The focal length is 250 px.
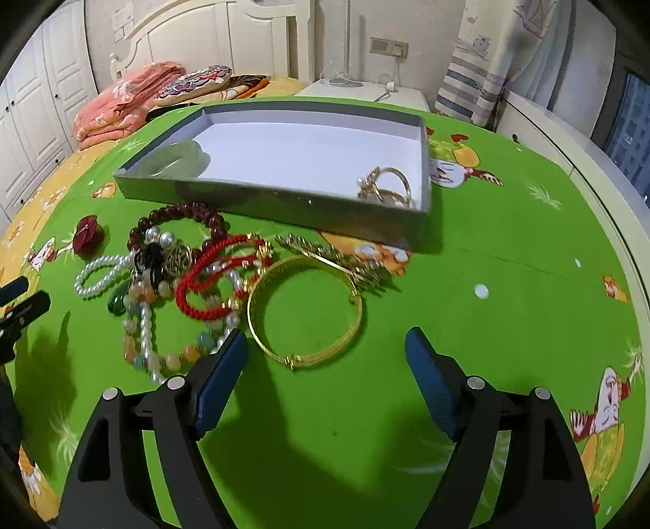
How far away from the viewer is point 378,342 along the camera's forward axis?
0.120m

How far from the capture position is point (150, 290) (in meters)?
0.126

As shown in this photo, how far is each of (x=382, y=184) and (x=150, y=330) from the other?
0.642ft

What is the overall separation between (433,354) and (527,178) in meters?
0.286

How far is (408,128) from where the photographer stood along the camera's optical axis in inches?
9.15

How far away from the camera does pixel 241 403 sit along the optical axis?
0.102 meters

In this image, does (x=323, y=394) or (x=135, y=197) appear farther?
(x=135, y=197)

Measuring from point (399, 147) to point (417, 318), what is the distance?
18.3 centimetres

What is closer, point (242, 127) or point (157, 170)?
point (157, 170)

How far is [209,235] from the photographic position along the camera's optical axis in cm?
16.2

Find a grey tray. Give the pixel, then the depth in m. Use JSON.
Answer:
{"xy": [260, 195], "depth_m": 0.151}

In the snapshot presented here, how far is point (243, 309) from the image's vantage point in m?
0.129

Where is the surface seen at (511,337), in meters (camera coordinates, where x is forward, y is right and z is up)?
(0.116, 0.110, -0.041)

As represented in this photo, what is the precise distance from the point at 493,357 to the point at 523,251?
0.325ft

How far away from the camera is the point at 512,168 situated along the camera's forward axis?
0.231 m

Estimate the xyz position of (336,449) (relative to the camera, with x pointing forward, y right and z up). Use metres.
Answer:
(0.090, 0.005, -0.080)

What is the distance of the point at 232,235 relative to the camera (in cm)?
16.0

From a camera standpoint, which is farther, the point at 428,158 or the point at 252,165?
the point at 252,165

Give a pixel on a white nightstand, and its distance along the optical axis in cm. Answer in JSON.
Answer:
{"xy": [366, 92], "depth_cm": 81.2}
